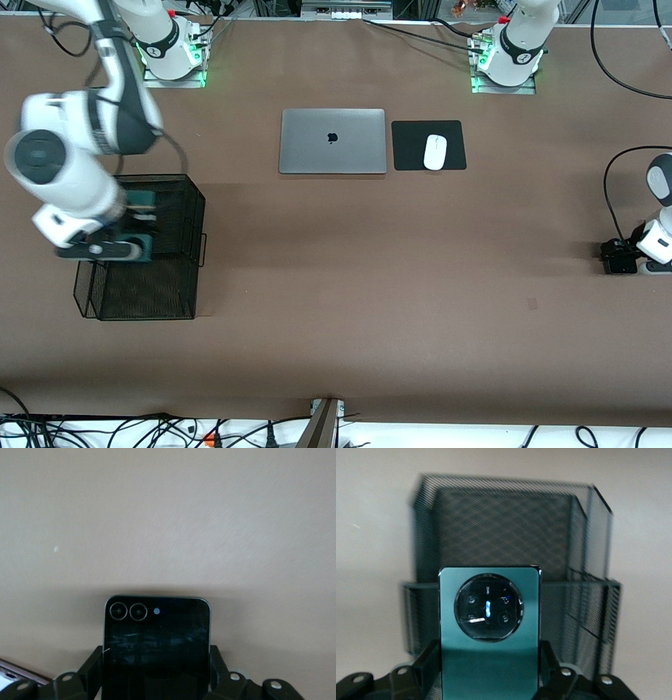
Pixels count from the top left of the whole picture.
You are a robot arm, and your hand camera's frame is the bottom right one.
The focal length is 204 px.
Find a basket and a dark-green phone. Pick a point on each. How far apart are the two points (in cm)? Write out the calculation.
Basket: pixel (509, 542), depth ≈ 36.8 cm
Dark-green phone: pixel (489, 632), depth ≈ 13.6 cm
Difference in the image plane ≈ 9.8 cm
Depth difference = 36.8 - 13.6 = 23.2 cm
Distance = √(difference in the image plane² + depth difference²) = √(9.8² + 23.2²) = 25.2 cm
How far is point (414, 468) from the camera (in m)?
0.331
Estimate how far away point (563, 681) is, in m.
0.102
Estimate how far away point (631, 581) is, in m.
0.413
